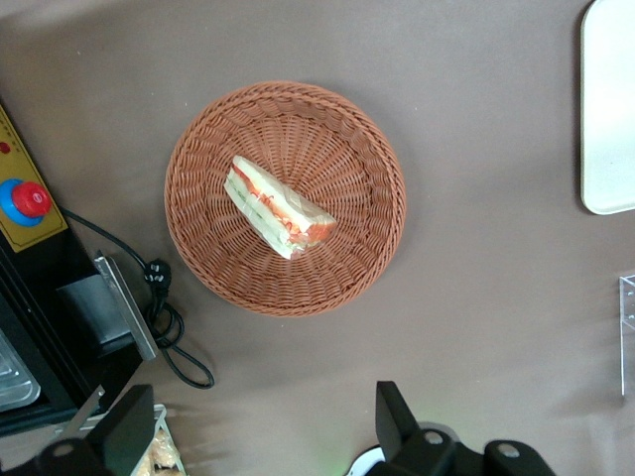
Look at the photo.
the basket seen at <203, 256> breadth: 0.29 metres
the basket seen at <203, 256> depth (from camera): 0.50 metres
